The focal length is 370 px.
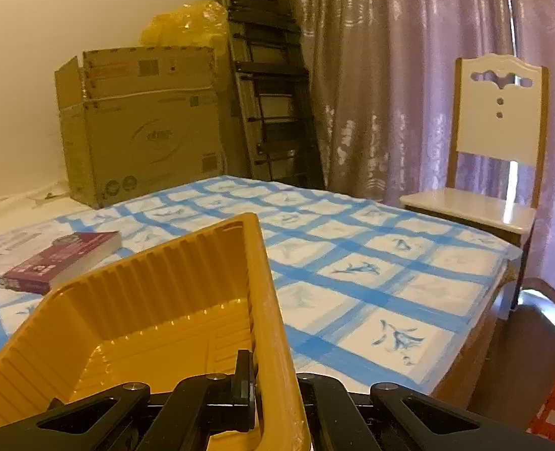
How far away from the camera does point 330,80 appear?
5.681ft

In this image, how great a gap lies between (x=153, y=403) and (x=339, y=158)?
178.5 centimetres

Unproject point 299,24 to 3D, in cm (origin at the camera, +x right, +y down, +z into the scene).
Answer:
(12.4, -105.3, 177.0)

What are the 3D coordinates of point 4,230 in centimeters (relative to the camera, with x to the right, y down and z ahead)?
(-64.7, -0.8, 72.8)

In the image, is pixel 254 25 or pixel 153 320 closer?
pixel 153 320

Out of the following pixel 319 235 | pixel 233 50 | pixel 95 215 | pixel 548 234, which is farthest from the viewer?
pixel 233 50

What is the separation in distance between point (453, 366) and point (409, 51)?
1.451 metres

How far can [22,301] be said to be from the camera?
39.3cm

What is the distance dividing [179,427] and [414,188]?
1.590 m

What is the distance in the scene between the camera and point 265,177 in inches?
65.40

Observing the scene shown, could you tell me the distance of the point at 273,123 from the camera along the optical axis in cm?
169.6

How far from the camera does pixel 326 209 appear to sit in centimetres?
74.2

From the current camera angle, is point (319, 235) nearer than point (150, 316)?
No

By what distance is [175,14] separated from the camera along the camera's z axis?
1.196 meters

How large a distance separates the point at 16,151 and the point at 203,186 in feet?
2.346

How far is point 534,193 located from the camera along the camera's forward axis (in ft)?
3.523

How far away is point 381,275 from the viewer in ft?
1.463
